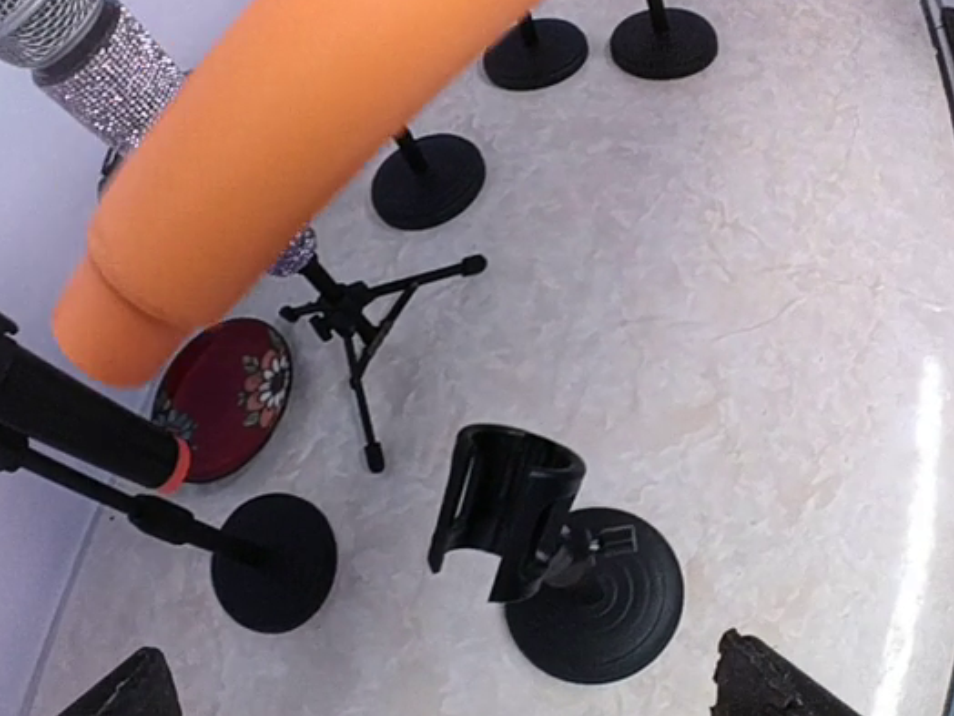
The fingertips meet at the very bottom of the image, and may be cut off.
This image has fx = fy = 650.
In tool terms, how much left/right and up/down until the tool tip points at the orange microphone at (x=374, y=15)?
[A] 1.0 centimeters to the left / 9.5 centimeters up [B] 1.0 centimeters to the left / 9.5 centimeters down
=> A
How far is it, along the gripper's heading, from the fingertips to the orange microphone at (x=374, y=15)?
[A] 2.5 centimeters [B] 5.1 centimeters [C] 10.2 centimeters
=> A
